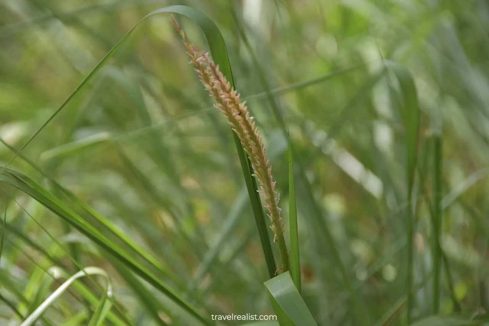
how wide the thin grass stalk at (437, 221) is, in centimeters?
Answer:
0.4
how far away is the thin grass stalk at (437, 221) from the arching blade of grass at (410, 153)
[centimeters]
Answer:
5.6
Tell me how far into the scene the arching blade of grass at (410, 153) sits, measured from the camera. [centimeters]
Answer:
38.8
